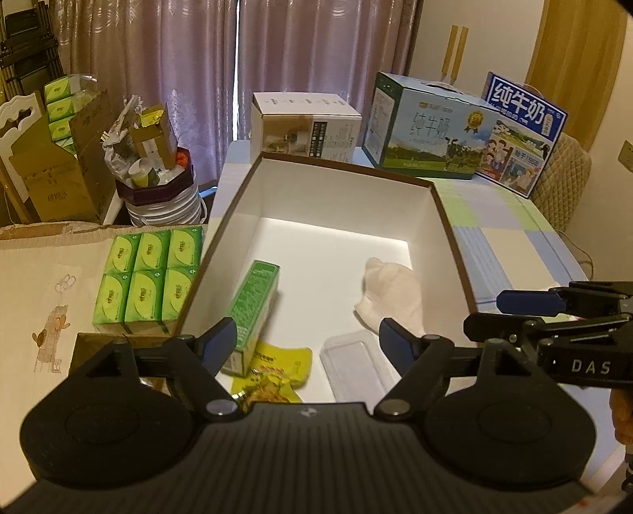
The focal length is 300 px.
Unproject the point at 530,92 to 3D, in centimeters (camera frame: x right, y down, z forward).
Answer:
(51.6, -36.8, 46.3)

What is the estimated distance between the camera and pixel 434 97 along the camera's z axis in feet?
1.51

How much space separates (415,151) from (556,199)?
2.211 feet

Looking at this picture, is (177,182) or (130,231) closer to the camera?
(130,231)

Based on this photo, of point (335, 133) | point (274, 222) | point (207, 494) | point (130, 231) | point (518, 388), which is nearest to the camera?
point (207, 494)

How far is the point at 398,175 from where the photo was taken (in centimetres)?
37.1

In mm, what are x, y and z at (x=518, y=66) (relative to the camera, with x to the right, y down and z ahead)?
(583, -513, 540)

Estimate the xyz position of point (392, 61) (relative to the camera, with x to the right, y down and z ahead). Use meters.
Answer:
(0.392, -0.890, 1.143)

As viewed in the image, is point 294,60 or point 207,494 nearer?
point 207,494

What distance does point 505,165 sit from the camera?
607 mm

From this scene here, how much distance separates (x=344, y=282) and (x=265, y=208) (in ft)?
0.53

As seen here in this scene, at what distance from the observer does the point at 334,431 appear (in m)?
0.05

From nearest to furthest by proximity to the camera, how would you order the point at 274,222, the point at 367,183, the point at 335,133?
1. the point at 367,183
2. the point at 274,222
3. the point at 335,133

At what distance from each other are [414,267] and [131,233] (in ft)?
2.08

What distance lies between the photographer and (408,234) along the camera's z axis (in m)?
0.43

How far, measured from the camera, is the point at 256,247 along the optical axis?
400 millimetres

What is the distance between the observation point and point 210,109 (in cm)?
128.3

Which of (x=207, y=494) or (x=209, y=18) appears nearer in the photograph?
(x=207, y=494)

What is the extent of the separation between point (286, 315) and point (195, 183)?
834mm

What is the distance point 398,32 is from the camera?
1043 millimetres

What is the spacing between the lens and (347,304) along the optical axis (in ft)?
1.16

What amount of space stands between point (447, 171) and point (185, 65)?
48.48 inches

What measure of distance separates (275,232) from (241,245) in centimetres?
9.0
